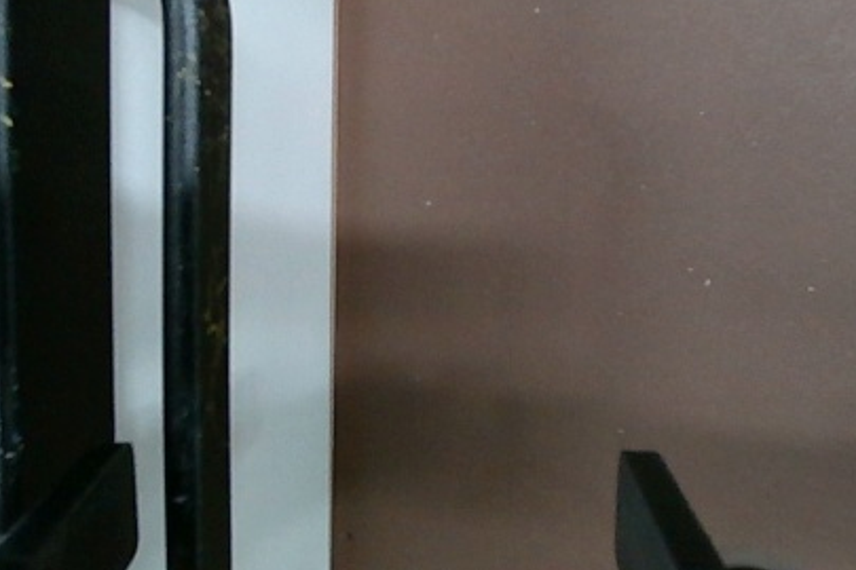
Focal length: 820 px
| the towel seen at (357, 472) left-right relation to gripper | Not found |
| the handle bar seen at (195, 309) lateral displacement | Left 3 cm |
